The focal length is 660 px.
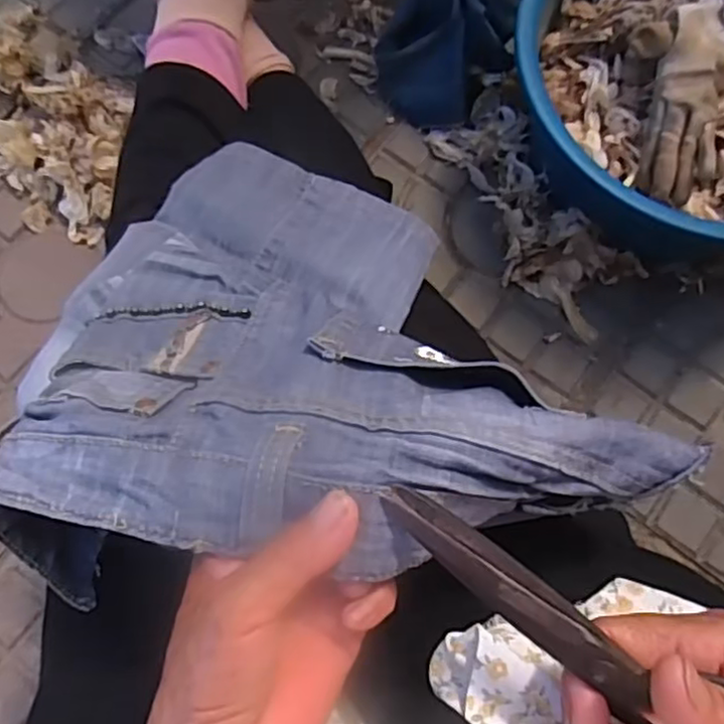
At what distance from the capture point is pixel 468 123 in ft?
2.174

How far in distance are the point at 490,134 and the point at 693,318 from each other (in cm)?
26.0

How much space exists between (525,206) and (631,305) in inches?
5.36

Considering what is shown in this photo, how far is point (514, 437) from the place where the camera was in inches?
10.15

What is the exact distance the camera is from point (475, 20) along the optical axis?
0.606 metres

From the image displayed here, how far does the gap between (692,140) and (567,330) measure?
187 millimetres

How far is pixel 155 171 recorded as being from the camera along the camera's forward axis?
18.51 inches

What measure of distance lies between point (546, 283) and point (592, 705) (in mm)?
446

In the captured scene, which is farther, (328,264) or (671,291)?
(671,291)

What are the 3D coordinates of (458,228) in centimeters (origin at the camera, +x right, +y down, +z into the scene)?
(9.4, -13.0, 64.8)

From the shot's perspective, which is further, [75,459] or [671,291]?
[671,291]

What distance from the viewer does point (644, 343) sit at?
61.8 centimetres

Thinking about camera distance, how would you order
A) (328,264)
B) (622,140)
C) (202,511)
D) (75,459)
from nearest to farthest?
(202,511) < (75,459) < (328,264) < (622,140)

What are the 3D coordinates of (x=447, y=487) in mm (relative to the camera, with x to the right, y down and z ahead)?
(32, 47, 247)

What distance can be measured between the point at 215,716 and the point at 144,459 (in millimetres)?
99

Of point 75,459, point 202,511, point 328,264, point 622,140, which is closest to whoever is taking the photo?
point 202,511

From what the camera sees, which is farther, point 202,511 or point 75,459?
point 75,459

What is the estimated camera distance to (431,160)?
671 mm

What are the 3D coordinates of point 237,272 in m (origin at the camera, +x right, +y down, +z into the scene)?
(-0.072, -0.051, 0.381)

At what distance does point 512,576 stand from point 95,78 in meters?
0.659

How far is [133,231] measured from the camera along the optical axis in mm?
420

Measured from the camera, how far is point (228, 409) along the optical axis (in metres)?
0.272

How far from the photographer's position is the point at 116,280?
38.4cm
